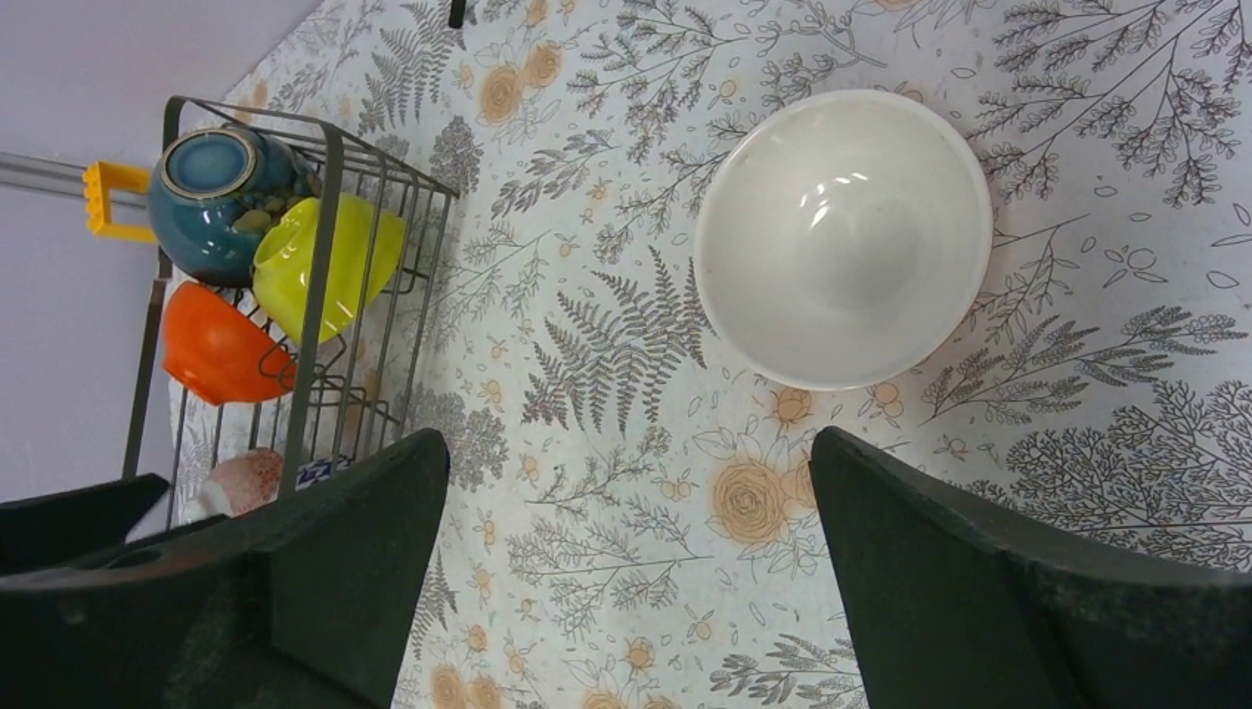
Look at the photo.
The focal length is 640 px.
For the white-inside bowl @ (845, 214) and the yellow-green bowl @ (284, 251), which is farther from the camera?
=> The yellow-green bowl
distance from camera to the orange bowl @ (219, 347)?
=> 453mm
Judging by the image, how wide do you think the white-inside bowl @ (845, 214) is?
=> 115mm
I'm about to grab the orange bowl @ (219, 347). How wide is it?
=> 95mm
